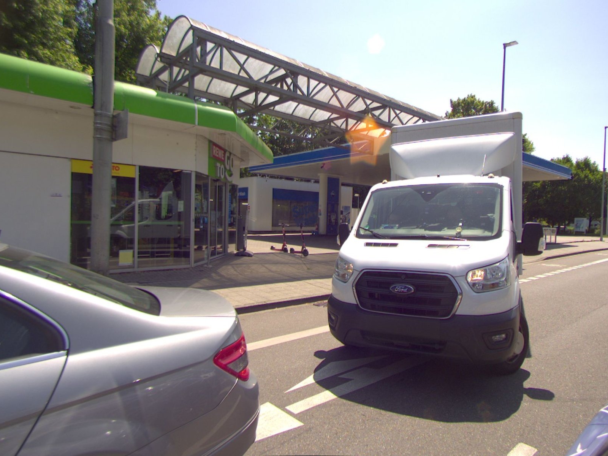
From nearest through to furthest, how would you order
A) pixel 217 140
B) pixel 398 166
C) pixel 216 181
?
pixel 398 166 → pixel 217 140 → pixel 216 181

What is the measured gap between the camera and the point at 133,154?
28.6 ft

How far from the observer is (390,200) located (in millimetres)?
5838

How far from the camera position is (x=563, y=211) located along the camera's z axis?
54.0 m

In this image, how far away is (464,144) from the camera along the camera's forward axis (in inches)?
228

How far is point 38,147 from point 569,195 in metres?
62.8

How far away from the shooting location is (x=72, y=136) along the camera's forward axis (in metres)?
7.93

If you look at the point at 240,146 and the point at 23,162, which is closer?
the point at 23,162

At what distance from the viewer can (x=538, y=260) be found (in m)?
16.3

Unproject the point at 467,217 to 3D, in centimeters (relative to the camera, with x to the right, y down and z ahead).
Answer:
(226, -14, 517)

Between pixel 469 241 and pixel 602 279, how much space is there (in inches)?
393

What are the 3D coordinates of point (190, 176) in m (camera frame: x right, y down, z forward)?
(-2.88, -1.27, 9.62)

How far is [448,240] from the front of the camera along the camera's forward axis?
3846 mm

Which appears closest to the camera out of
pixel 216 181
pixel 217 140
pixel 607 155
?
pixel 217 140

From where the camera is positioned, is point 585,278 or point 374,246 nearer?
point 374,246

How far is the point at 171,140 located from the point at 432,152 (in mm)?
6283

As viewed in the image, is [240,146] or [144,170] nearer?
[144,170]

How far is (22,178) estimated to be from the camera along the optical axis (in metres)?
7.45

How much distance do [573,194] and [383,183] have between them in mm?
60733

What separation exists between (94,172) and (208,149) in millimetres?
3749

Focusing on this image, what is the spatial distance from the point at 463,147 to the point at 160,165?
6.77 meters

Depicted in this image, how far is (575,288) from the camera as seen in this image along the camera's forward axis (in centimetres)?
921

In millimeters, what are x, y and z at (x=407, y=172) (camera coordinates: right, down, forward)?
(1676, -867, 6088)
